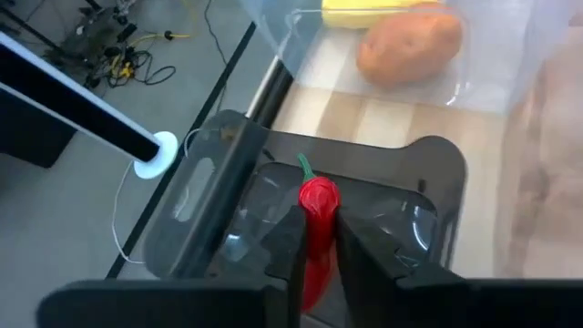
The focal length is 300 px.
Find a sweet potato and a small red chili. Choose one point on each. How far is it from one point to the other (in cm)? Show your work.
Sweet potato: pixel (407, 46), depth ≈ 21.2 cm
Small red chili: pixel (318, 197), depth ≈ 10.1 cm
Gap in the image plane ≈ 12.2 cm
Depth gap = 21.2 − 10.1 = 11.1 cm
Straight-line distance = √(gap in the image plane² + depth gap²) = √(12.2² + 11.1²) = 16.5 cm
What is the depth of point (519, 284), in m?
0.04
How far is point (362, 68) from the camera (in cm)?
26.3
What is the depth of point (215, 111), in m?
1.67
